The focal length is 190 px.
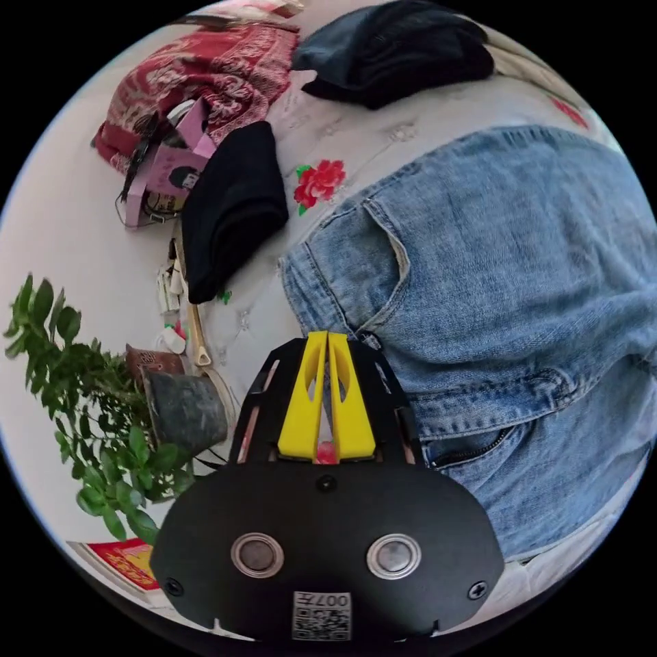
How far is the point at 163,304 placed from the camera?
470 mm

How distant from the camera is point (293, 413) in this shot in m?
0.073

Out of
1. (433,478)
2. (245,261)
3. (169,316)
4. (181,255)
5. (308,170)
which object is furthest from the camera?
(169,316)

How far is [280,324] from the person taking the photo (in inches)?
9.55

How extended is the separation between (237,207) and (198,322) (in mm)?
285

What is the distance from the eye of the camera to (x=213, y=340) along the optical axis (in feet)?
1.161

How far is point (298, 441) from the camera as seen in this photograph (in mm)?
63

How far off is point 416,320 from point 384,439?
0.091 meters

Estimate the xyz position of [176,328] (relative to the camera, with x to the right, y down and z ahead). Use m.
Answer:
(-0.516, -0.018, 0.526)

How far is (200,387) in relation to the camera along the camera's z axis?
0.942 feet

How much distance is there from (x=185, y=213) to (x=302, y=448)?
49.7cm

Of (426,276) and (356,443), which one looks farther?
(426,276)

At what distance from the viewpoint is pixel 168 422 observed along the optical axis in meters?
0.198

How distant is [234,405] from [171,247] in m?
0.554

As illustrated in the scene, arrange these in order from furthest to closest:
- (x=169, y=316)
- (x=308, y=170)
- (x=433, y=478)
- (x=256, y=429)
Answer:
(x=169, y=316), (x=308, y=170), (x=256, y=429), (x=433, y=478)

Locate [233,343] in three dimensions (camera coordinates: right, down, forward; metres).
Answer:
(-0.166, 0.015, 0.308)

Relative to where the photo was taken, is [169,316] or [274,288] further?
[169,316]

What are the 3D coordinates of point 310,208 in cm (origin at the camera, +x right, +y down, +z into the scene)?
(-2.4, -15.4, 20.6)

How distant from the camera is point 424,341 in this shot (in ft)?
0.415

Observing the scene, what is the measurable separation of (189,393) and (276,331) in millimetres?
190

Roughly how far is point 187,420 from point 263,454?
0.277 metres

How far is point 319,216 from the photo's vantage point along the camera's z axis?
200mm

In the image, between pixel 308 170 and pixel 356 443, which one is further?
pixel 308 170
